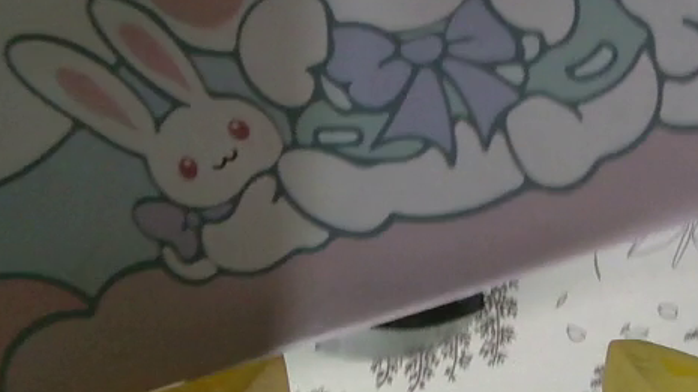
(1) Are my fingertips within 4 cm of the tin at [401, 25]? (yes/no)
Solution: no
